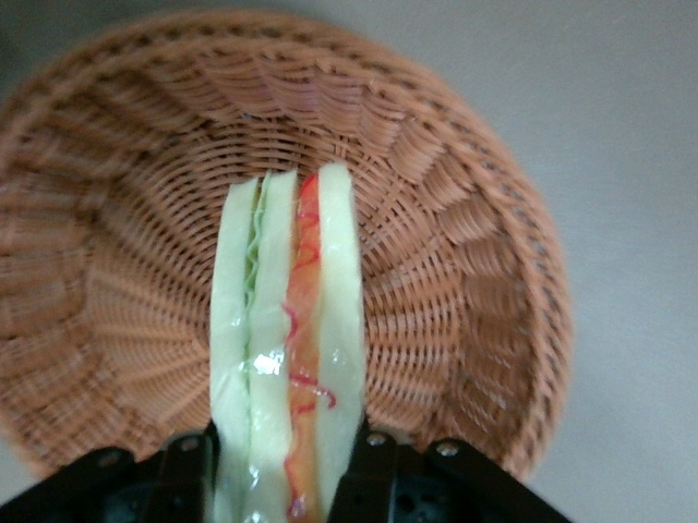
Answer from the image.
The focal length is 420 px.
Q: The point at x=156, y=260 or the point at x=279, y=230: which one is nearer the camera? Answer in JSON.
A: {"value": "point at x=279, y=230"}
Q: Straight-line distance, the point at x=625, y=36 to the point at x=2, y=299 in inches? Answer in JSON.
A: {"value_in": 12.8}
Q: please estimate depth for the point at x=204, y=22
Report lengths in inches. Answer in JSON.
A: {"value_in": 6.1}
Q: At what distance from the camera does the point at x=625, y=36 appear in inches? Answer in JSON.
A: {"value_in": 7.5}
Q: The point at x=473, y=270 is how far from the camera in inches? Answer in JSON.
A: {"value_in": 8.2}
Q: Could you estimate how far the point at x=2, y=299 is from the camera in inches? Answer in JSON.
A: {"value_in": 8.3}
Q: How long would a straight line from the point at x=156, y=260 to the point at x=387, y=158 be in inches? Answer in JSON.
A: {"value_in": 5.3}
